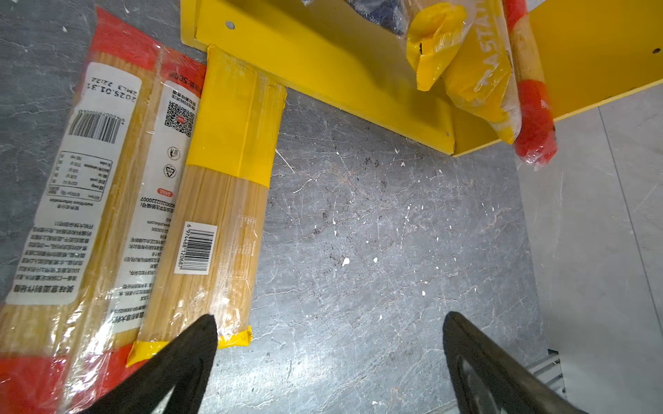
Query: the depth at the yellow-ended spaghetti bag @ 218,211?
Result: 20.8 cm.
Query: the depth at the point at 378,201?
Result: 35.8 cm.
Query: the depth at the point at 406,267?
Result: 36.4 cm.
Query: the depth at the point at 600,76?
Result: 32.8 cm.
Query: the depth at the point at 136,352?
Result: 16.6 cm.
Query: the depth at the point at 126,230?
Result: 17.1 cm.
